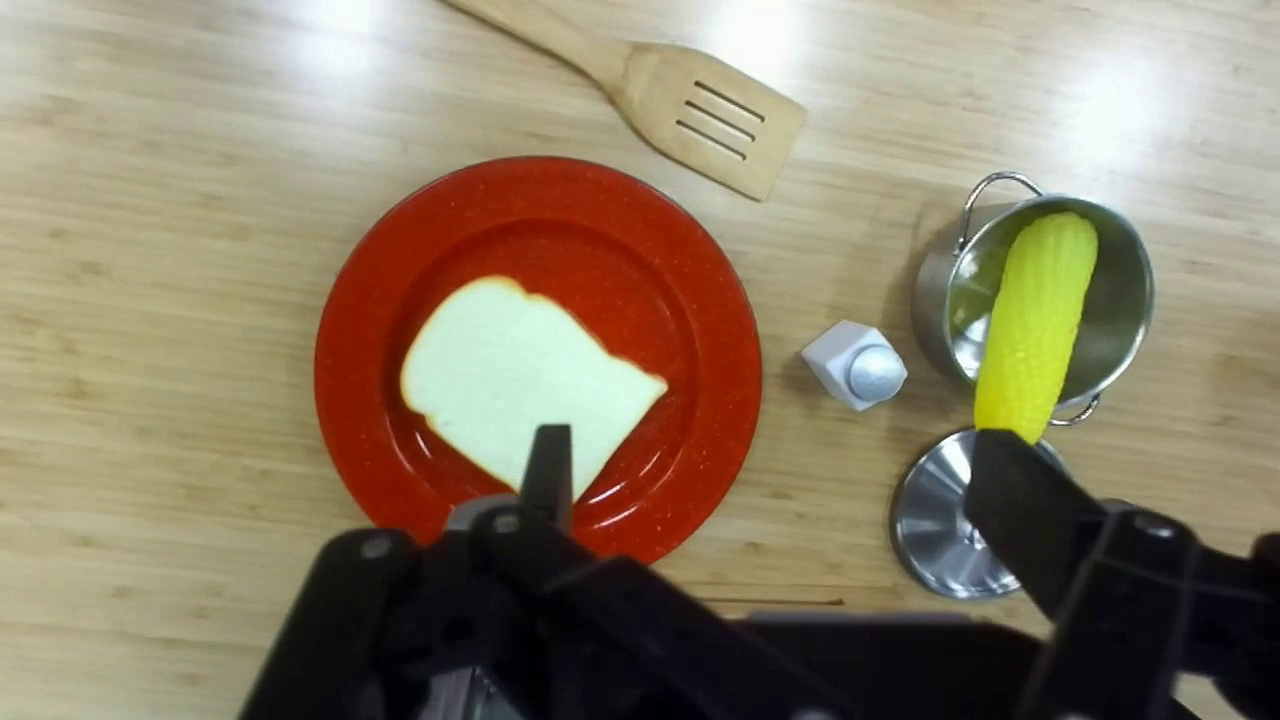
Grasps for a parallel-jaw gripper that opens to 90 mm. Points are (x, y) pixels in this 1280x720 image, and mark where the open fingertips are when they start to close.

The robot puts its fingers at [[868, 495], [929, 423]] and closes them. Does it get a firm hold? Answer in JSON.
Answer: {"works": false, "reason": "misses"}

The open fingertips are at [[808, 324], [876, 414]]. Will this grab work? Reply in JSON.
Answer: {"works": true}

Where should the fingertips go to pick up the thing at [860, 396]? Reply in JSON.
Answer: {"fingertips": [[808, 393], [894, 333]]}

